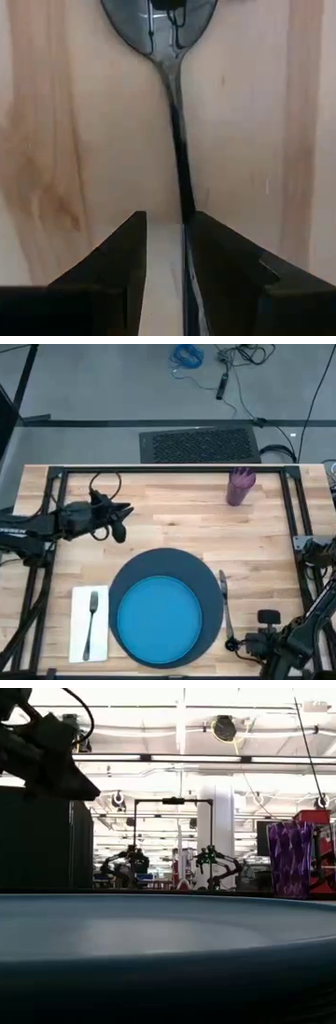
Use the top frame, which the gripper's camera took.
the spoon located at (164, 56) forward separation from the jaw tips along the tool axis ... 1.2 cm.
